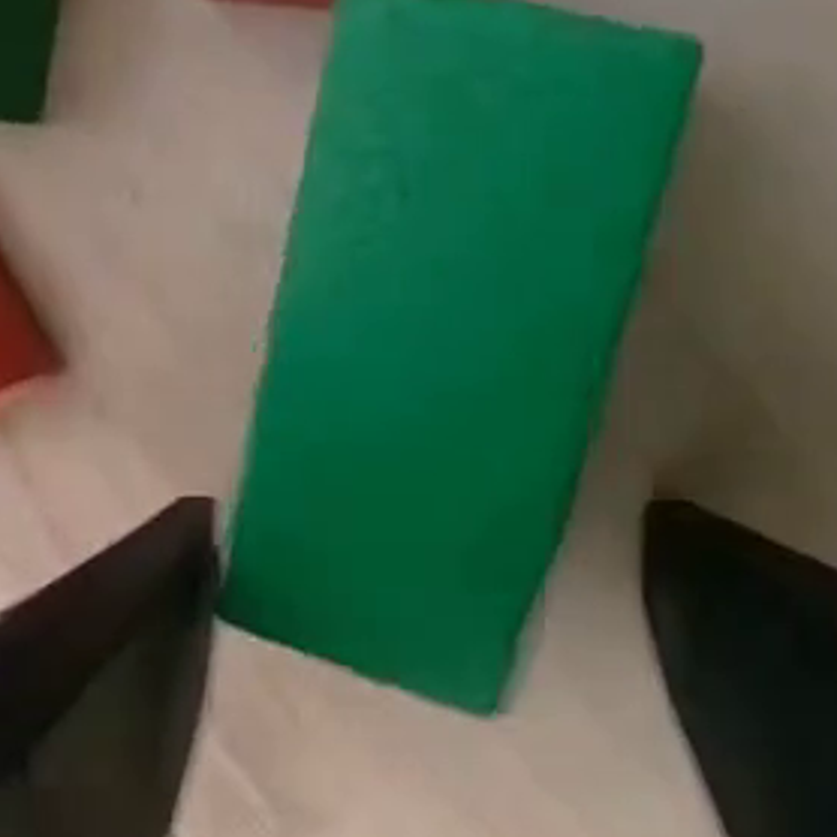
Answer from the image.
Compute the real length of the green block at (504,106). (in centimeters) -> around 5.8cm
